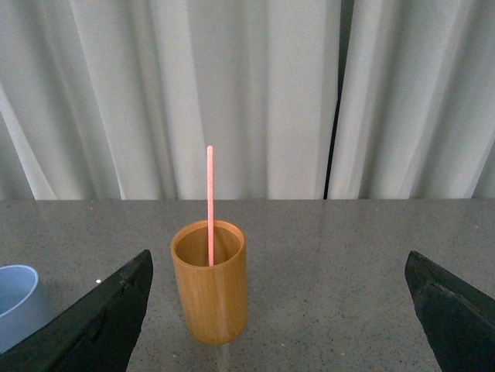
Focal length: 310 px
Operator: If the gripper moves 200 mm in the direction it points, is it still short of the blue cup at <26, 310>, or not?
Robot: no
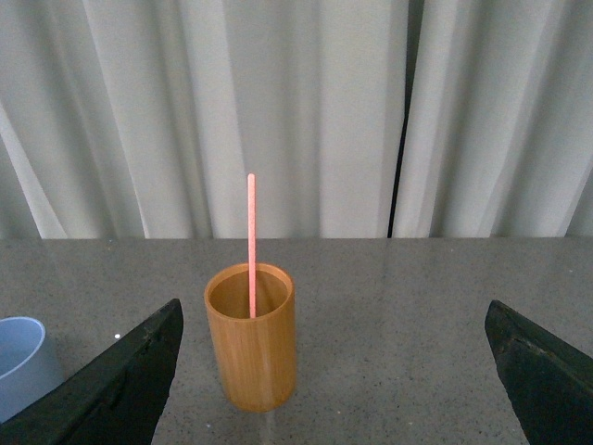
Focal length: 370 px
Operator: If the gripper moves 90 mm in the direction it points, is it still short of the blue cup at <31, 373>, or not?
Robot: yes
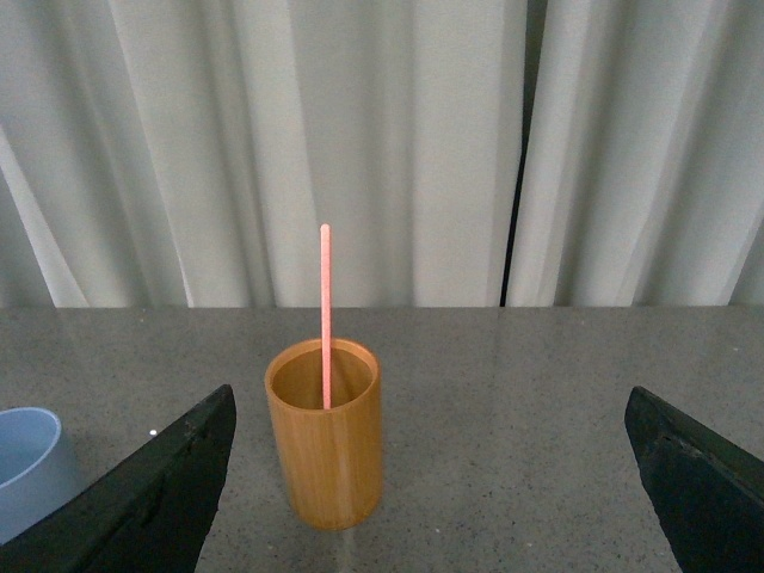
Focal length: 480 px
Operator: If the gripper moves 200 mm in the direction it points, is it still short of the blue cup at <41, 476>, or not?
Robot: no
